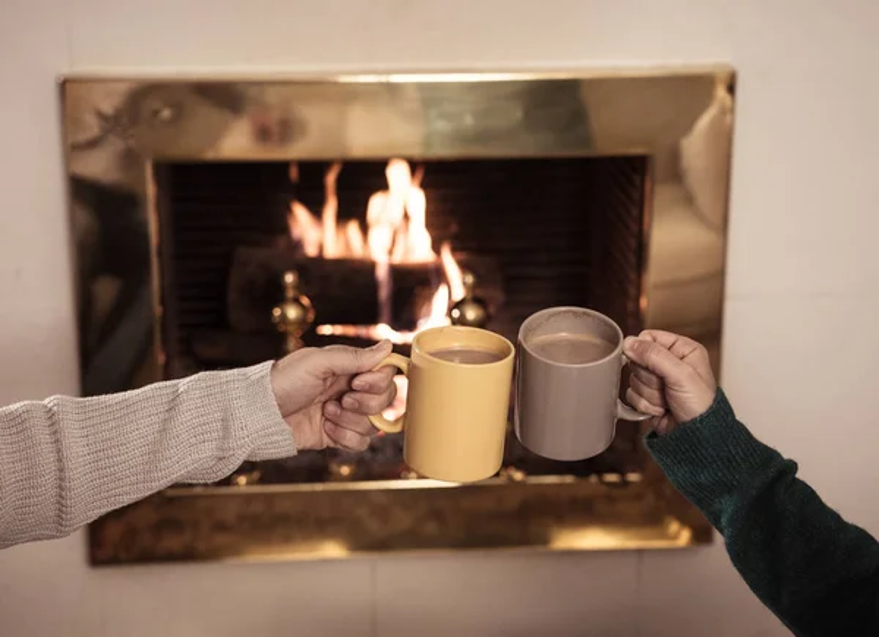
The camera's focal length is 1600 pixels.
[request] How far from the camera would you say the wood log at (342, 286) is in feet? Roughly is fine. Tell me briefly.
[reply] Somewhere near 8 ft.
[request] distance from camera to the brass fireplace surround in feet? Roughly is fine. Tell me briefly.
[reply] 7 ft.
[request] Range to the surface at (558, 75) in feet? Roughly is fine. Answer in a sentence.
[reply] It's about 7 ft away.
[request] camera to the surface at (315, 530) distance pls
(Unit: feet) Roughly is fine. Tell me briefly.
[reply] Close to 8 ft.
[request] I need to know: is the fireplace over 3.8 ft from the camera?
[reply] yes
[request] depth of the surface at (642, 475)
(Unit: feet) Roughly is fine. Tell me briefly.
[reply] About 8 ft from the camera.
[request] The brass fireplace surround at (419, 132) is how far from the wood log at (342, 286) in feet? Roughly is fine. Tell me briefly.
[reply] Approximately 1 ft.
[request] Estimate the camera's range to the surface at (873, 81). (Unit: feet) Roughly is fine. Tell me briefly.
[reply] Somewhere near 8 ft.
